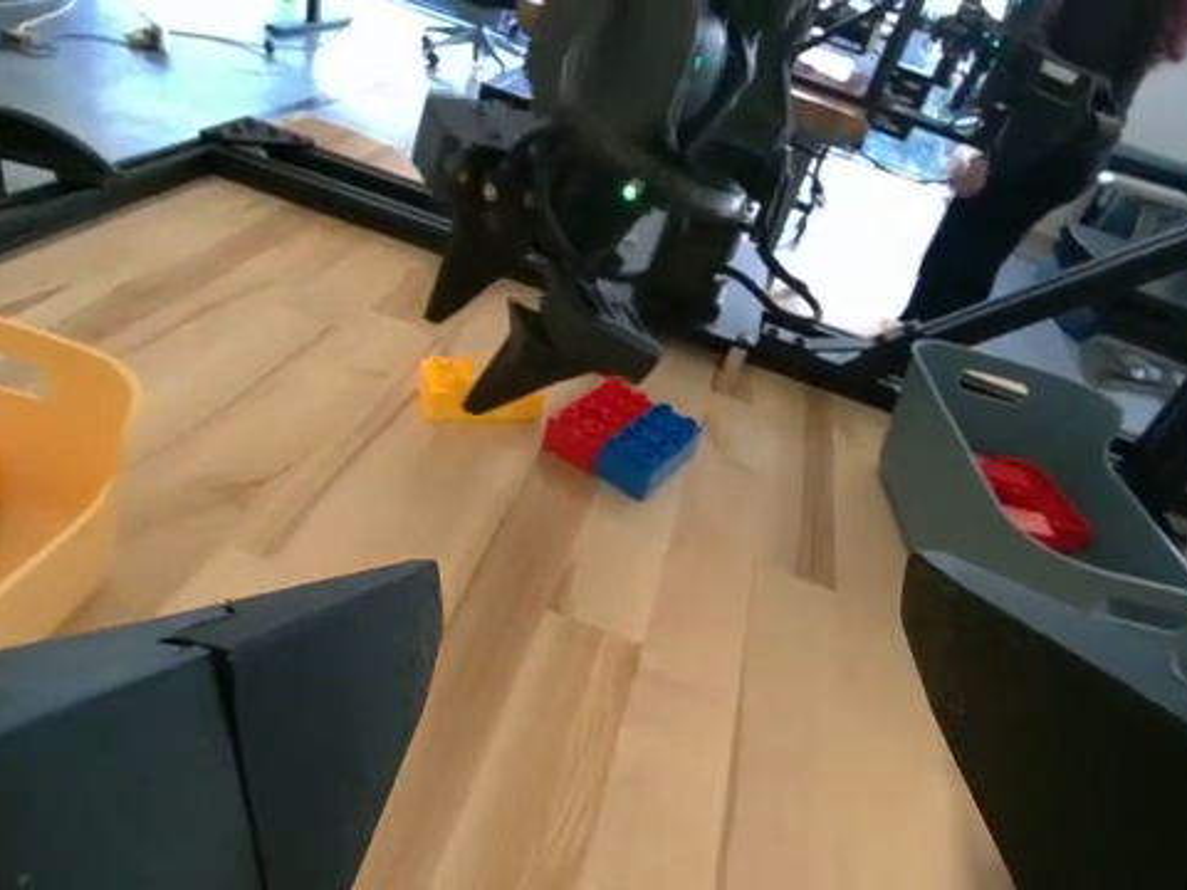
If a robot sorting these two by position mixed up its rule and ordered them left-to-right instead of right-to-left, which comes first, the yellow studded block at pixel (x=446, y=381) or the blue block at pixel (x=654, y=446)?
the yellow studded block
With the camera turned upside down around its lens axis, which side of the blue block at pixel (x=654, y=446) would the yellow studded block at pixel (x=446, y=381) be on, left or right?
right
